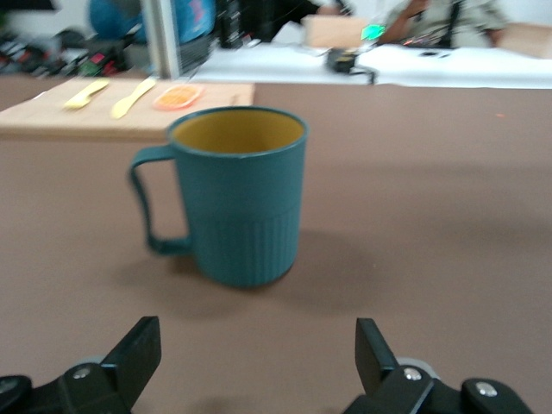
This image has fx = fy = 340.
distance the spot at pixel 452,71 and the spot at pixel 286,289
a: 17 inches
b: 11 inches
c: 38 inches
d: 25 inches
c: 38 inches
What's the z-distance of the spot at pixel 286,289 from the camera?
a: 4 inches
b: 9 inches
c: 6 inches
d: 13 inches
b: 9 inches
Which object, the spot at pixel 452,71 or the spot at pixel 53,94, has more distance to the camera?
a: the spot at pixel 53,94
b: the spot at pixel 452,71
b: the spot at pixel 452,71
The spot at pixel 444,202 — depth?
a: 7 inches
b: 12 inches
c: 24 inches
b: 12 inches
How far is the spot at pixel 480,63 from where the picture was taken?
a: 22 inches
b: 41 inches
b: 41 inches
